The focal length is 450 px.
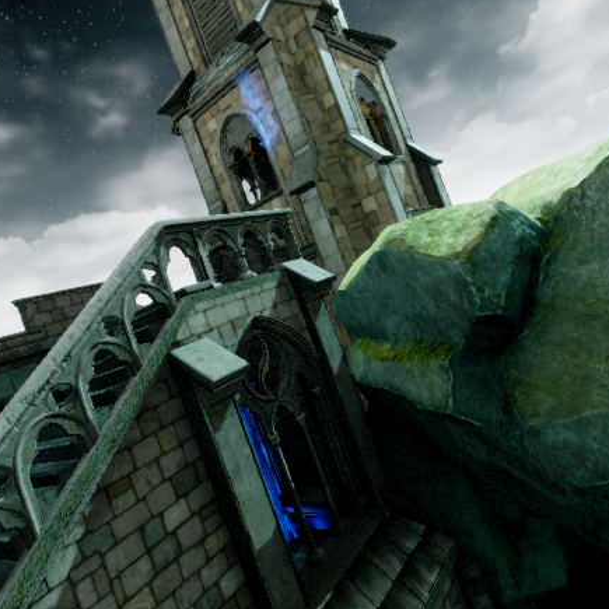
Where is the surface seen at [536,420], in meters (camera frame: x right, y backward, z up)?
(2.41, -4.66, -1.20)

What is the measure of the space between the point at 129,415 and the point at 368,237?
29.1 ft

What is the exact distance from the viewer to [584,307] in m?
4.26

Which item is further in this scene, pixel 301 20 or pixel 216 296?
pixel 301 20

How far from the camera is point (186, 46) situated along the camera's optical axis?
1583 cm

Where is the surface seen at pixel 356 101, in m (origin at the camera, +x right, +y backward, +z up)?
(1.65, -13.79, 6.45)

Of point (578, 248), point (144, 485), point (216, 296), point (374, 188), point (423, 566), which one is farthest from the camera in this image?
point (374, 188)

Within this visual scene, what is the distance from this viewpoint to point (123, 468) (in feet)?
20.3

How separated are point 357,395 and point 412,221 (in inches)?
210

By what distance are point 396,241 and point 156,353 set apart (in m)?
3.87

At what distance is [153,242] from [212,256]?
446 cm

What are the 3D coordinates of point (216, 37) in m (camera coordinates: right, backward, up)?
(-3.05, -15.06, 9.28)

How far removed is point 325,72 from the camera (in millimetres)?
12734

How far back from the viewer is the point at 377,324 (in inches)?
263

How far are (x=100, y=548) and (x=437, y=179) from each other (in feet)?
48.2

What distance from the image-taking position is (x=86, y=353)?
6062 millimetres

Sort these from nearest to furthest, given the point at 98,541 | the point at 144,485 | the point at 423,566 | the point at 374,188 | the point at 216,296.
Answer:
the point at 98,541 < the point at 144,485 < the point at 216,296 < the point at 423,566 < the point at 374,188

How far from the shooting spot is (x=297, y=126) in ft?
42.4

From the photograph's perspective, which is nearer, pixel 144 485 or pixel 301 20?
pixel 144 485

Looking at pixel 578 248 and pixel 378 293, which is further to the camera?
pixel 378 293

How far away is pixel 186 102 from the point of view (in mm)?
15292

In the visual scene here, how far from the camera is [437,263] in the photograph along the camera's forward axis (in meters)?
4.59

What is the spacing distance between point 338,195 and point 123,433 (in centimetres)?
912
